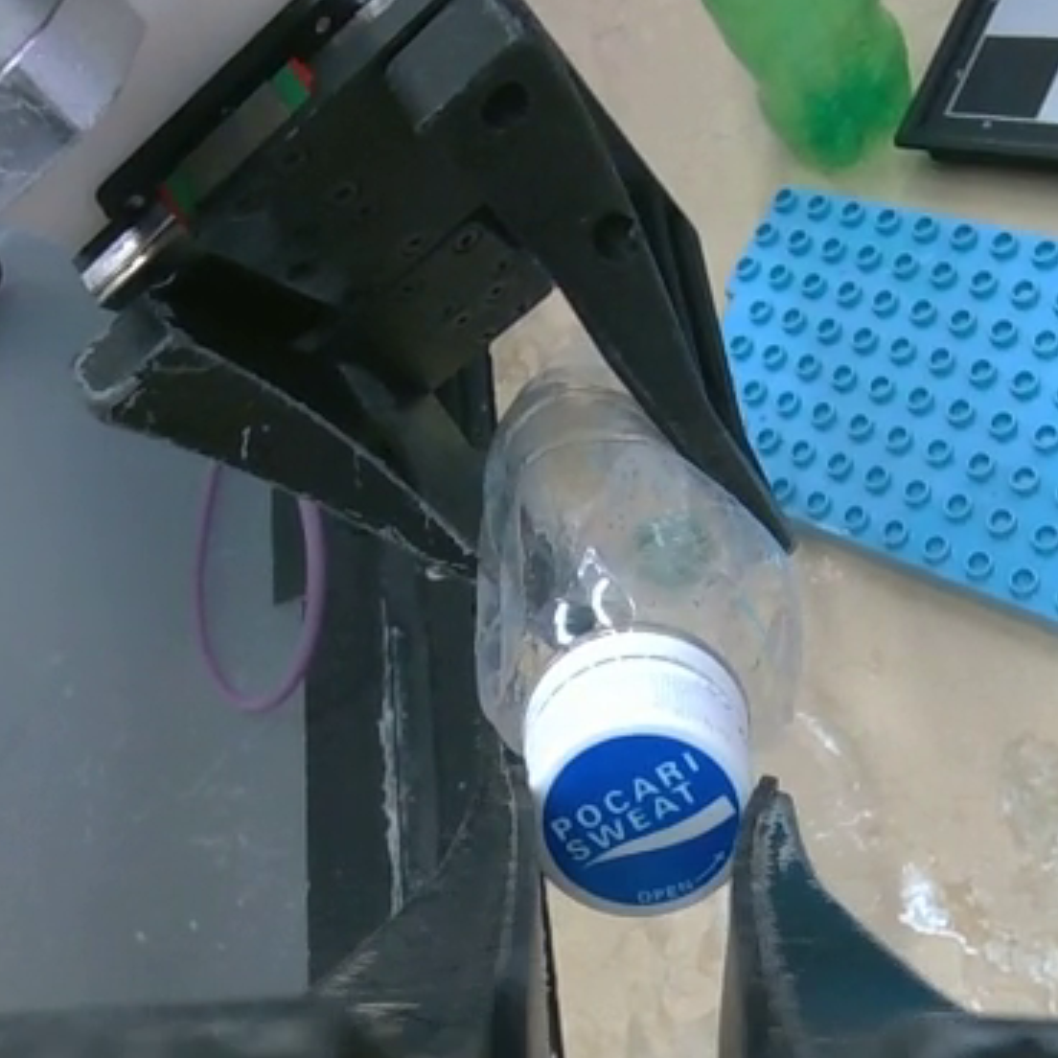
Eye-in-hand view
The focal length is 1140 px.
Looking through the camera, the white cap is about 13.5 cm away.
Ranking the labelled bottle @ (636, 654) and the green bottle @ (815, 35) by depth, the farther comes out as the green bottle.
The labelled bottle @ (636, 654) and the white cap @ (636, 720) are 1.4 cm apart.
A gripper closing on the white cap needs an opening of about 2.6 cm.
